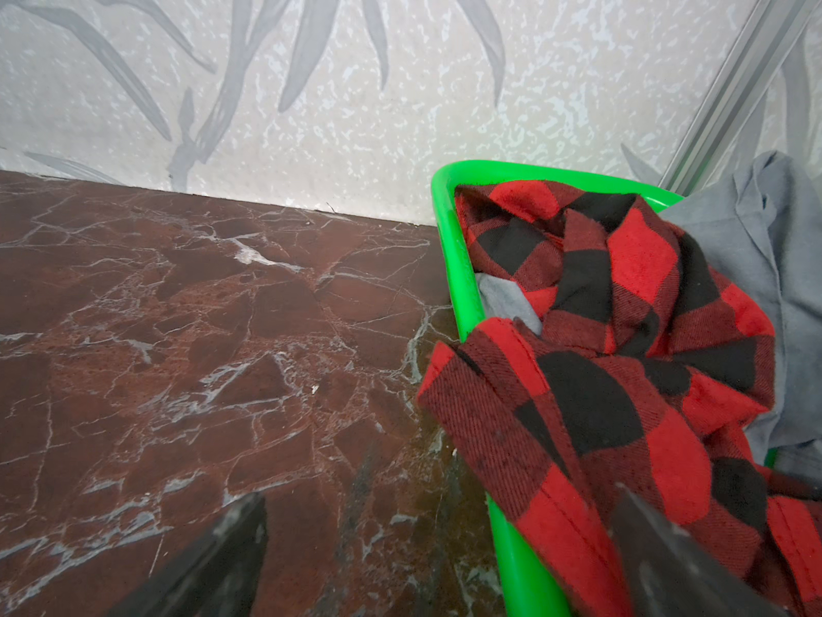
Prompt: If this picture were projected onto a screen, which side would the grey garment at 813,298 be on for the audience in front: right or left?
Response: right

Prompt: If this image were projected onto a see-through screen, is the cloth at 624,399 on the right or left for viewers behind the screen?
Response: left

